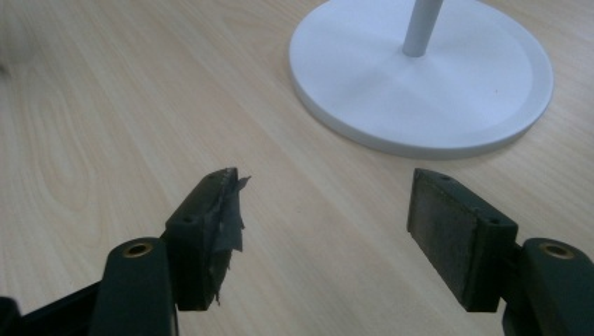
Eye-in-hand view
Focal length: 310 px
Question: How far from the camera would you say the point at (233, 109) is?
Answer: 9.4 in or so.

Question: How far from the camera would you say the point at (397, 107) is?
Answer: 8.8 in or so.

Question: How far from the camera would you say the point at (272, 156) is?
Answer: 8.4 in or so.

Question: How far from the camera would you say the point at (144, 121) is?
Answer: 9.2 in or so.

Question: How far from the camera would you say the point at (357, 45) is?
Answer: 10.3 in or so.

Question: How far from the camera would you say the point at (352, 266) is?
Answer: 6.7 in or so.

